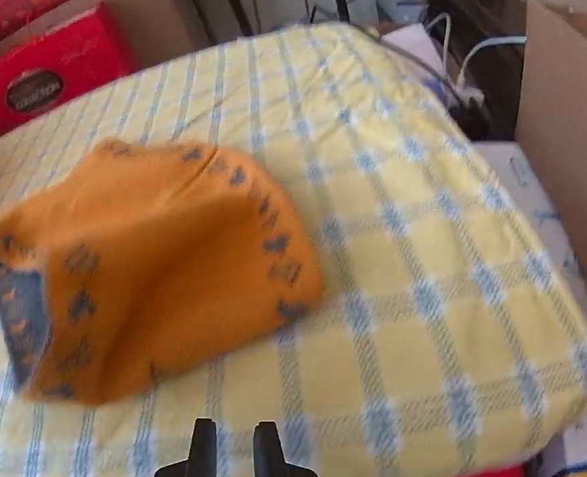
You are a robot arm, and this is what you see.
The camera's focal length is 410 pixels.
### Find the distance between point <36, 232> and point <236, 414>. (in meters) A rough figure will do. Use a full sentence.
The actual distance between point <36, 232> and point <236, 414> is close to 0.18 m.

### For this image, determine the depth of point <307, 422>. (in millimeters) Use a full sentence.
The z-distance from the camera to point <307, 422> is 134 mm.

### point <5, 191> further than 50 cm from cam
No

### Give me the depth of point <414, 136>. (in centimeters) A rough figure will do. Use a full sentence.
In this image, the depth of point <414, 136> is roughly 23 cm.

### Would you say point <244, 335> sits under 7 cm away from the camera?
No

